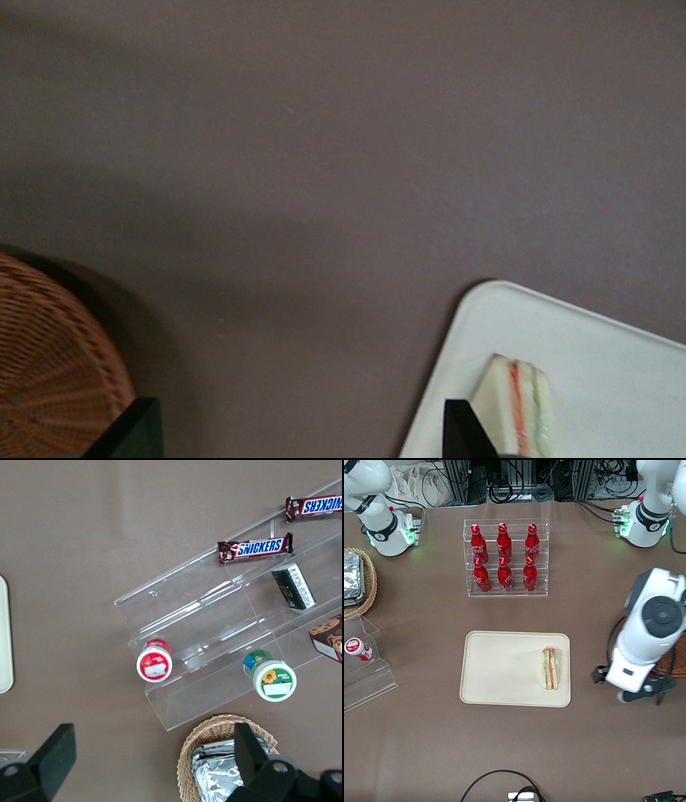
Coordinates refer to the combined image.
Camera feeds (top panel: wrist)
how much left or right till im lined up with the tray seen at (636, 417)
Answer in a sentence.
Lining my fingers up with the tray seen at (636, 417) takes a sideways move of 26.1 centimeters to the right.
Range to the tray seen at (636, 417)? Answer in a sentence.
The picture puts the tray seen at (636, 417) at a depth of 40.1 centimeters.
